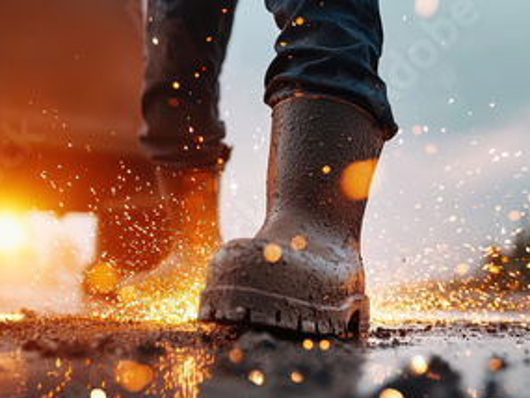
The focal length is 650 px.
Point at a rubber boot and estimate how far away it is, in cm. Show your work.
Position in the image: (304, 227)
Edge pixels: (272, 328), (343, 101)
Span in the image = √((343 - 272)² + (328 - 101)²) = 238 px
Actual span ≈ 29.8 cm
Distance from the camera = focal length · actual span / span in the image = 650 · 29.8 / 238 = 81.4 cm
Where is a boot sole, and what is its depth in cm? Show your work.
Position in the image: (283, 311)
Edge pixels: (199, 302), (369, 320)
Span in the image = √((369 - 199)² + (320 - 302)²) = 171 px
Actual span ≈ 18.5 cm
Distance from the camera = focal length · actual span / span in the image = 650 · 18.5 / 171 = 70.3 cm
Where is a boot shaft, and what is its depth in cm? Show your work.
Position in the image: (322, 164)
Edge pixels: (320, 227), (324, 97)
Span in the image = √((324 - 320)² + (227 - 97)²) = 130 px
Actual span ≈ 16.9 cm
Distance from the camera = focal length · actual span / span in the image = 650 · 16.9 / 130 = 84.5 cm
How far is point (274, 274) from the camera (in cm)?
71.2
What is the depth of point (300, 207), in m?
0.831
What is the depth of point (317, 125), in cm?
83.7
